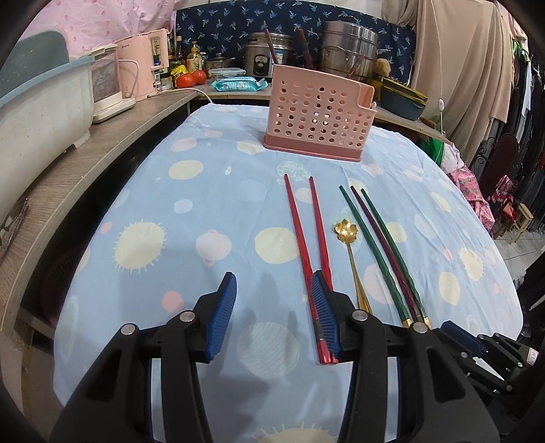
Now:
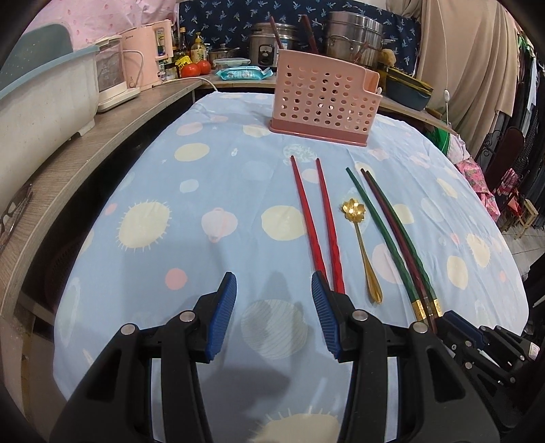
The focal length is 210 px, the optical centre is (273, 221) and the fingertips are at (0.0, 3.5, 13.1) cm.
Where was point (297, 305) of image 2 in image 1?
[290, 327]
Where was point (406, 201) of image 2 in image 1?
[399, 218]
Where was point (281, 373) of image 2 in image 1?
[275, 391]
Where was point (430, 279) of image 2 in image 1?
[421, 298]
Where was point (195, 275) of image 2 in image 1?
[190, 298]
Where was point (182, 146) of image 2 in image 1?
[176, 162]
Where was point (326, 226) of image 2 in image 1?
[318, 248]
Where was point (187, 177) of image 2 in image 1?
[181, 197]
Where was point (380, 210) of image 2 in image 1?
[372, 229]
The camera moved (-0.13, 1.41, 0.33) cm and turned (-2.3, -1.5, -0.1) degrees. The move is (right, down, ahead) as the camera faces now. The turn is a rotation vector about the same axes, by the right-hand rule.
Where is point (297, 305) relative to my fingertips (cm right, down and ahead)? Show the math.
Match in image 1: (290, 327)
Lens distortion: too large to triangulate
Depth ≈ 15.2 cm
Right of the camera ≈ 1.9 cm
Down from the camera ≈ 6.5 cm
From the fingertips = (right, down, depth) - fingertips = (1.9, 6.5, 15.2) - (0.0, 3.5, 13.1) = (1.9, 3.0, 2.1) cm
Would closing now pinch that exact spot? no
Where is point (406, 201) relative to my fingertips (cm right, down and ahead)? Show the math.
Match in image 1: (399, 218)
Lens distortion: too large to triangulate
Depth ≈ 24.8 cm
Right of the camera ≈ 18.5 cm
Down from the camera ≈ -2.7 cm
From the fingertips = (right, down, depth) - fingertips = (18.5, -2.7, 24.8) - (0.0, 3.5, 13.1) = (18.5, -6.2, 11.7) cm
Would closing now pinch that exact spot? no
